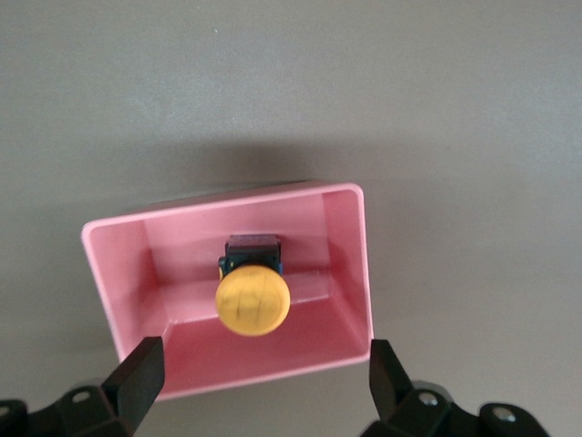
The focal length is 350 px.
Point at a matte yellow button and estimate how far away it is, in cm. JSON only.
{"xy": [253, 298], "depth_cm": 18.0}
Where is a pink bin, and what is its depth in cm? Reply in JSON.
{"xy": [152, 259], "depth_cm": 24.7}
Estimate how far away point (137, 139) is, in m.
0.230
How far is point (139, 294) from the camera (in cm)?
21.8
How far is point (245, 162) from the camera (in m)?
0.242
